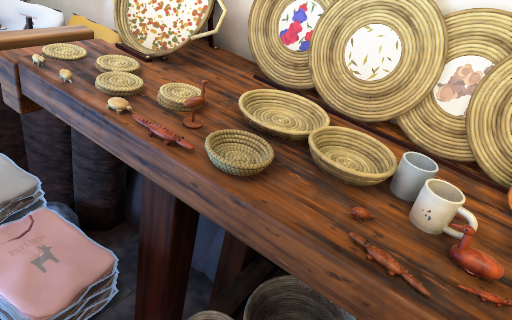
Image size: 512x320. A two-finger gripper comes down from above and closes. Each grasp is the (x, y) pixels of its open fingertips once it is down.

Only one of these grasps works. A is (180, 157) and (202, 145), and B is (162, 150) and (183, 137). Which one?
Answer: B

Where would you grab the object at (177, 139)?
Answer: [[150, 143], [172, 130]]

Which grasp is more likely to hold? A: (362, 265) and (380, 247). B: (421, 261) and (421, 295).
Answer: A

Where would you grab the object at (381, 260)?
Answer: [[368, 272], [398, 255]]

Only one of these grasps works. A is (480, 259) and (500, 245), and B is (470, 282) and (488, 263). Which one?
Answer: B

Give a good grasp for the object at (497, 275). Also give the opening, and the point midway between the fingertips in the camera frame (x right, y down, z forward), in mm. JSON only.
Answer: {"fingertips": [[452, 232], [506, 278]], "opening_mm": 88, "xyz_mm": [315, 134, 537]}

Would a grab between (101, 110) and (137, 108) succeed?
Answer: Yes

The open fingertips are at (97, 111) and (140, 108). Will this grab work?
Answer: Yes

